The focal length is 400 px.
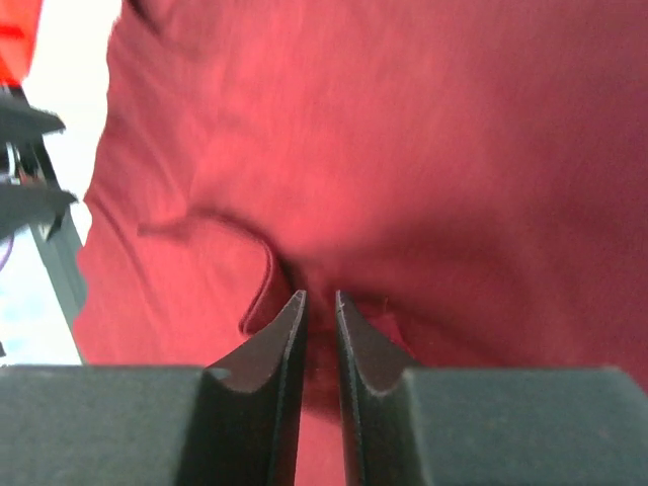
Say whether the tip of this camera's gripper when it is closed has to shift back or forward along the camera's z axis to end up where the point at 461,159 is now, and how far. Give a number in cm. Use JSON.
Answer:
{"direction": "back", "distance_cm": 2.9}

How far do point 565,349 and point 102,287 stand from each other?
32.9cm

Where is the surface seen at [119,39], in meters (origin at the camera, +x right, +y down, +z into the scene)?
(-0.120, -0.122, 0.231)

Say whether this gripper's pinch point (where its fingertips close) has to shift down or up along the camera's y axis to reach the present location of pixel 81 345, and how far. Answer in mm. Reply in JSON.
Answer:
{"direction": "down", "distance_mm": 77}

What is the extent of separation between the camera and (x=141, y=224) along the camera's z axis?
0.265 meters

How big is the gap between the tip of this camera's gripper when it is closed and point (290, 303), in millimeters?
22

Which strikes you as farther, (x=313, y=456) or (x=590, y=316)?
(x=313, y=456)

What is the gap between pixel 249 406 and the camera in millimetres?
47

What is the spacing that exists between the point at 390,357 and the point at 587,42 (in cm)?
8.8

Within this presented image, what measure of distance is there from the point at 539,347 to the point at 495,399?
0.329ft

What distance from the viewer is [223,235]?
0.203 metres

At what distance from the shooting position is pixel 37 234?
42.4 centimetres

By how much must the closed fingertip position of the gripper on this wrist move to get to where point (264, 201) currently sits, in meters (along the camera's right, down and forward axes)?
(-0.026, -0.040, 0.032)

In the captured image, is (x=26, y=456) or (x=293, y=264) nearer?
(x=26, y=456)

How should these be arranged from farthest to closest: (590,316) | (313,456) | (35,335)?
(35,335) > (313,456) > (590,316)

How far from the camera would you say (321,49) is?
150 mm

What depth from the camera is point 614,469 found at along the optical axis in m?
0.029

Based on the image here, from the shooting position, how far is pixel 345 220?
15.1cm

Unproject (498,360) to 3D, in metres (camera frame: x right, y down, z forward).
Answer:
(0.055, 0.036, 0.126)

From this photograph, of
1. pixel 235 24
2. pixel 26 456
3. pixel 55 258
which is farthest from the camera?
pixel 55 258

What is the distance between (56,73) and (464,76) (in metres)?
0.331

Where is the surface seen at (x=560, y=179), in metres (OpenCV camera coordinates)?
(0.062, -0.018, 0.104)

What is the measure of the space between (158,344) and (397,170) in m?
0.224

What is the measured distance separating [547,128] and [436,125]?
0.104ft

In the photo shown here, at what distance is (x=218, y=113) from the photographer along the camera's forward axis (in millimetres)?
193

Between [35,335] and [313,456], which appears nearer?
[313,456]

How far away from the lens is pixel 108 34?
24.7cm
